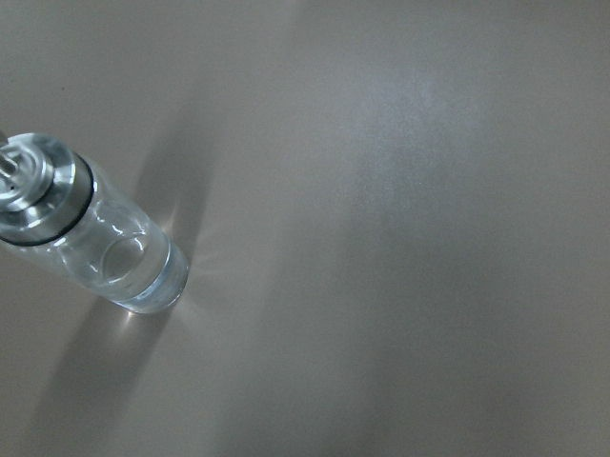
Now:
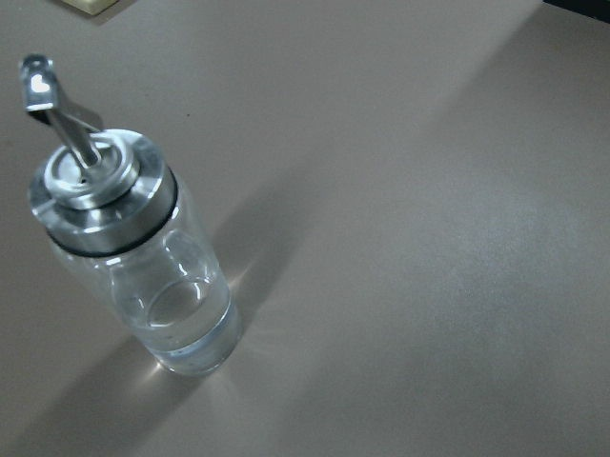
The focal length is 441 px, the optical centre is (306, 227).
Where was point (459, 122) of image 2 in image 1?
[314, 22]
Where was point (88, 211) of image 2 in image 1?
[25, 211]
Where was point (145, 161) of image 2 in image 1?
[54, 154]
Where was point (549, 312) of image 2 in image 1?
[421, 165]
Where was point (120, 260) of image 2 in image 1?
[65, 239]
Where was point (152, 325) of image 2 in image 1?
[109, 281]
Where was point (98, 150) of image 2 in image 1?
[12, 159]
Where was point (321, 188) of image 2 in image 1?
[213, 120]
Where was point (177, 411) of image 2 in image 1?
[160, 341]
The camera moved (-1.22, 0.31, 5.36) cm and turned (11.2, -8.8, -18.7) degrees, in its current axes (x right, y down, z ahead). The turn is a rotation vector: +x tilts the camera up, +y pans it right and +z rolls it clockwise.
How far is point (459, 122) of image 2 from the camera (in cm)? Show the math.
Same point in image 1: (314, 22)
Lens distortion: small
With the camera's turn undone = (314, 22) rotated by (-11.2, 8.8, 18.7) degrees = (428, 138)
Parallax in x = 428 - 459 = -31 px
Pixels from centre = 428 - 306 = 122 px
Depth = (focal length * move right - pixels from centre * move ahead) / parallax = (441 * (-1.22) - 122 * 5.36) / (-31) = (-538.02 - 653.92) / (-31) = -1191.94 / (-31) = 38.4 cm
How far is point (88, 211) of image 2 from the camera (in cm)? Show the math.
Same point in image 1: (25, 211)
Lens distortion: small
With the camera's turn undone = (25, 211) rotated by (-11.2, 8.8, 18.7) degrees = (117, 222)
Parallax in x = 117 - 88 = 29 px
Pixels from centre = 117 - 306 = -189 px
Depth = (focal length * move right - pixels from centre * move ahead) / parallax = (441 * (-1.22) - (-189) * 5.36) / 29 = (-538.02 - (-1013.04)) / 29 = 475.02 / 29 = 16.4 cm
